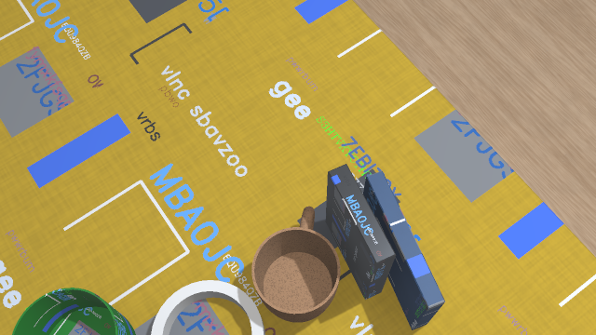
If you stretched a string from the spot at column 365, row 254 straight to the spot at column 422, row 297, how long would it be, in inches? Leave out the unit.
2
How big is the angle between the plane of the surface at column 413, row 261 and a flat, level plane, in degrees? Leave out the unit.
1
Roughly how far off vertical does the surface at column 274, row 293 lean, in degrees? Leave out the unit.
90
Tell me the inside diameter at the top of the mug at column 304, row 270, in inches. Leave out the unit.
3
